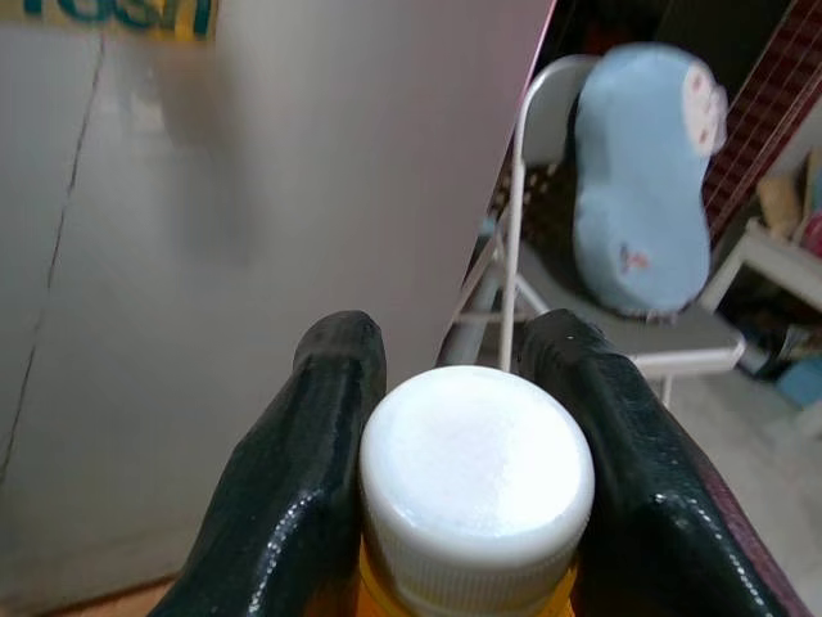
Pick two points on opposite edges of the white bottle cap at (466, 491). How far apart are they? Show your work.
True size ~ 2.8 cm
Opposite edges: (361, 491), (594, 491)
Size in the image = 594 - 361 = 233 px
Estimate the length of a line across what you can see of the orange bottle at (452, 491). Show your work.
True size ~ 2.8 cm
Opposite edges: (361, 491), (594, 491)
Size in the image = 594 - 361 = 233 px
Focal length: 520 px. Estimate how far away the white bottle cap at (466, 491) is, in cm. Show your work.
Distance from the camera = focal length * true size / size in the image = 520 * 2.8 / 233 = 6.2 cm
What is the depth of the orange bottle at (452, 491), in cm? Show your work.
Distance from the camera = focal length * true size / size in the image = 520 * 2.8 / 233 = 6.2 cm
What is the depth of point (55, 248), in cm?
31.2
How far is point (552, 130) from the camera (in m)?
0.889
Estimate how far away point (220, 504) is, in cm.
5.8
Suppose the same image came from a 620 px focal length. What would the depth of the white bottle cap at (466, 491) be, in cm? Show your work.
Distance from the camera = focal length * true size / size in the image = 620 * 2.8 / 233 = 7.5 cm
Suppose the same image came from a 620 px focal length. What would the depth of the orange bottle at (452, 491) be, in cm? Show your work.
Distance from the camera = focal length * true size / size in the image = 620 * 2.8 / 233 = 7.5 cm
